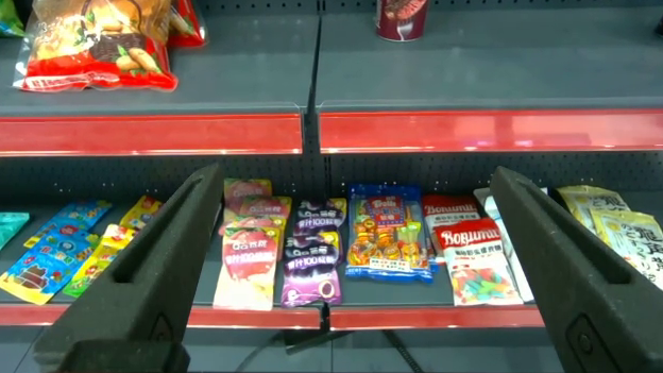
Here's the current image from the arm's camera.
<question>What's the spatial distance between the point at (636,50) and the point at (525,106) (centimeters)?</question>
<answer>24</answer>
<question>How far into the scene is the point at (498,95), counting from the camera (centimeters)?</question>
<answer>35</answer>
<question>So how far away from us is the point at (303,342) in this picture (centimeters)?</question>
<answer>94</answer>
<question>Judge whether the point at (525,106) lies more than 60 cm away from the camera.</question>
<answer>No</answer>
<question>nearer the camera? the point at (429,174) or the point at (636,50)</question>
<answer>point at (636,50)</answer>
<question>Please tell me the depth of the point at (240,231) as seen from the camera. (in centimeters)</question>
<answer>71</answer>
